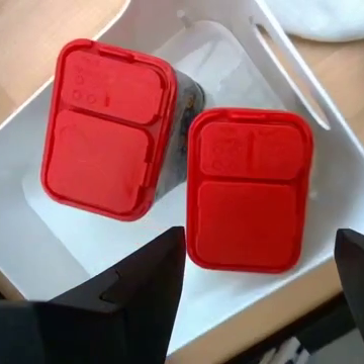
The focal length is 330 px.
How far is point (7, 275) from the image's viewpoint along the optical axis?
209 mm

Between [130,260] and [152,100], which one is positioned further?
[152,100]

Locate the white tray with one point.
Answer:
(341, 152)

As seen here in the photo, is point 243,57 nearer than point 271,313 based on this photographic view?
Yes

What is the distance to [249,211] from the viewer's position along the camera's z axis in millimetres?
126

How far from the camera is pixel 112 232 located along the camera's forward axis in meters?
0.24

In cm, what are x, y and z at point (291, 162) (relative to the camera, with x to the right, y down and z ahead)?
(4.2, -0.7, 12.0)

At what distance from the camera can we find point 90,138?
0.13 meters

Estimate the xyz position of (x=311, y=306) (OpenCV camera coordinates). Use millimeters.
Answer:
(94, 90, 227)

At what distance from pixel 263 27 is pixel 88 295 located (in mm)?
178

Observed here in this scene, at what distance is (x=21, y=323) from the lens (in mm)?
37

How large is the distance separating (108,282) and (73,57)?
94 mm

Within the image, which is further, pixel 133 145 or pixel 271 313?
pixel 271 313

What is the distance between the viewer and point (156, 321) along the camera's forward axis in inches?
2.98

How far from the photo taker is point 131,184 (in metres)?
0.13

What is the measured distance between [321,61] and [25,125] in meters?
0.18

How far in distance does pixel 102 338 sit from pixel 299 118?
9.9cm

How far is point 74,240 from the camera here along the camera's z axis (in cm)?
24.8
